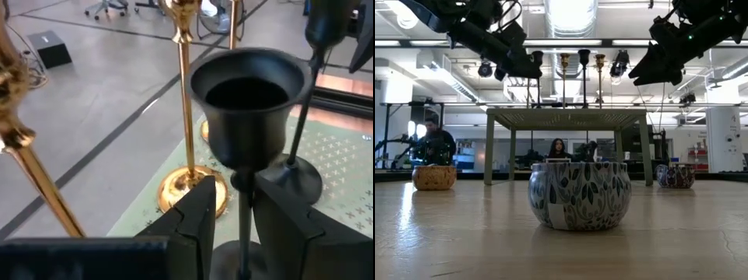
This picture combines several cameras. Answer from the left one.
Q: Give me the range from the camera to the point at [75, 99].
A: It's about 7.6 ft away.
Q: What's the as-the-crow-flies distance from the point at [189, 142] to the point at [175, 53]?
A: Estimated: 9.4 ft.
Q: Which is nearer in depth, the point at [24, 14] or the point at [189, 142]?
A: That would be the point at [189, 142].
Q: What is the depth value of the point at [63, 121]?
A: I'd say 6.8 ft.
